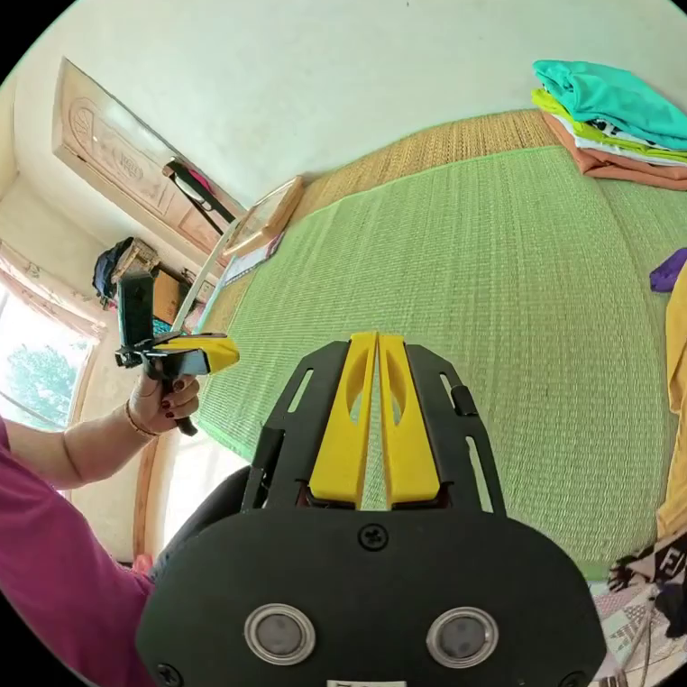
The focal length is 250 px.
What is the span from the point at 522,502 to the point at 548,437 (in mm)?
72

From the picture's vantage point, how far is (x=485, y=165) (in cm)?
39.7

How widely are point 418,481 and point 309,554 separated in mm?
34

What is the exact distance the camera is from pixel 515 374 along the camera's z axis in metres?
0.242

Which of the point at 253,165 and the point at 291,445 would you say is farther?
the point at 253,165

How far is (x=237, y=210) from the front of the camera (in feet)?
3.967

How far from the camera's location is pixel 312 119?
66.6 centimetres

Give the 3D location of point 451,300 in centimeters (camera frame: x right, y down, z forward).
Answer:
(15.4, -6.2, 33.6)

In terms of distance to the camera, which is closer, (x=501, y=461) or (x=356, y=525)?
(x=356, y=525)

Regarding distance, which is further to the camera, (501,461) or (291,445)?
(501,461)

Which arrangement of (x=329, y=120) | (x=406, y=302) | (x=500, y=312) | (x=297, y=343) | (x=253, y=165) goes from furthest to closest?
(x=253, y=165)
(x=329, y=120)
(x=297, y=343)
(x=406, y=302)
(x=500, y=312)

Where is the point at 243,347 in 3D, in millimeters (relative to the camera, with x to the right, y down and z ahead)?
(-270, 11, 656)

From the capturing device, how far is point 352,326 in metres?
0.437

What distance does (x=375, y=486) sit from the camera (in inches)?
10.85

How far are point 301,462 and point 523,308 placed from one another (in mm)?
318

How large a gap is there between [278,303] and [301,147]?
0.657 meters

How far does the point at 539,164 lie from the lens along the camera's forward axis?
0.314 metres

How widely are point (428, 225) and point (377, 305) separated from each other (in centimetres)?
18.7

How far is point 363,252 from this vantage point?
510 mm

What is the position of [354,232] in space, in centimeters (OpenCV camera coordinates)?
(2.3, -26.4, 56.5)

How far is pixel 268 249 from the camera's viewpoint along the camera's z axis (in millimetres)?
810

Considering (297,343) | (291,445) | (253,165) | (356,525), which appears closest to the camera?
(356,525)

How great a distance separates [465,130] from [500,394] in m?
0.699
